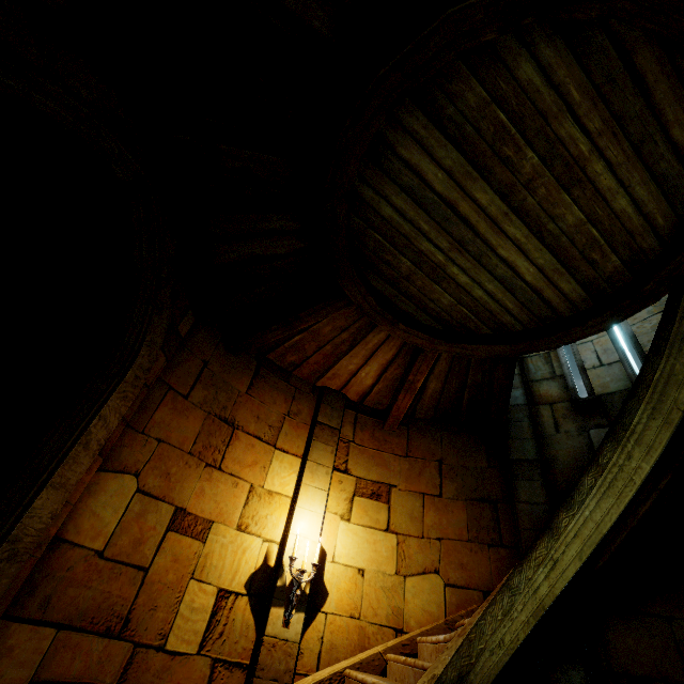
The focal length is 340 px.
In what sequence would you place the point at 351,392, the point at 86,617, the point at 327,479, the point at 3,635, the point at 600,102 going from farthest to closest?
the point at 351,392 > the point at 327,479 > the point at 86,617 > the point at 3,635 > the point at 600,102

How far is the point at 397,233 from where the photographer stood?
3.75 m

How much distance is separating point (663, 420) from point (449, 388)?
10.1 feet

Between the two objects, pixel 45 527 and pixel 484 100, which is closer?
pixel 484 100

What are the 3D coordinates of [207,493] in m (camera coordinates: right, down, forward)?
(-1.82, 2.05, 4.64)

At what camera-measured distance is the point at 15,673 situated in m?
2.87

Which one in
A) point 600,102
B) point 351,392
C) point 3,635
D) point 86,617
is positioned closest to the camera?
point 600,102

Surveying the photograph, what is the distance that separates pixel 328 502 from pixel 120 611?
2884mm

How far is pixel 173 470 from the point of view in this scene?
173 inches

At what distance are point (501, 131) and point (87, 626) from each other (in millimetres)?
5960

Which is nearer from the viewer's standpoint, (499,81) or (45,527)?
(499,81)

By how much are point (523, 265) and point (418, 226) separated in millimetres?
1257

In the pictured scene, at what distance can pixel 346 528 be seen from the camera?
5.40m

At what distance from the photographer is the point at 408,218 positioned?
360cm

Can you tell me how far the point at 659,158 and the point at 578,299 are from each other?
60.4 inches

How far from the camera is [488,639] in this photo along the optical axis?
8.70ft

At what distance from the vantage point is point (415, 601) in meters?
4.95

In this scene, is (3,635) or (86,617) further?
(86,617)

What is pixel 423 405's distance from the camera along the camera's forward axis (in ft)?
21.6

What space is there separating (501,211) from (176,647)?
5798 millimetres

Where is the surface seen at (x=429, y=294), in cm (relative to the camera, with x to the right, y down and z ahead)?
(109, -60, 428)

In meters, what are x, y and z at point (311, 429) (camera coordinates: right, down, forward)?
(-0.54, 1.55, 6.07)

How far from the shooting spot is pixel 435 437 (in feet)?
21.8
